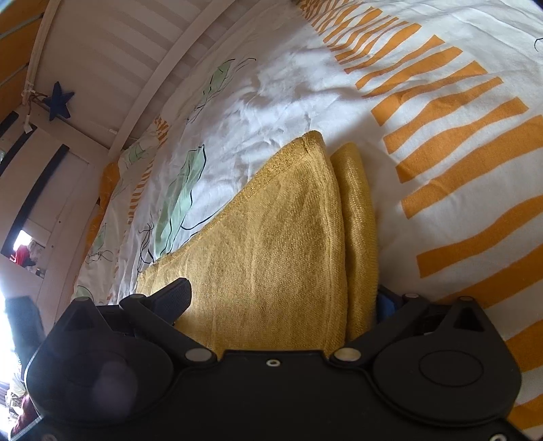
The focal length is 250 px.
**Question:** Given point (264, 287) and point (418, 245), return the one closer to the camera.
**Answer:** Between point (264, 287) and point (418, 245), the one that comes first in depth is point (418, 245).

**Question:** Determine whether point (462, 55) is positioned at a distance of less than 6.8 centimeters from the camera.
**Answer:** No.

**Question:** How far is point (141, 364) from me, looking through this camera?
**Answer:** The z-distance from the camera to point (141, 364) is 4.8 centimeters.

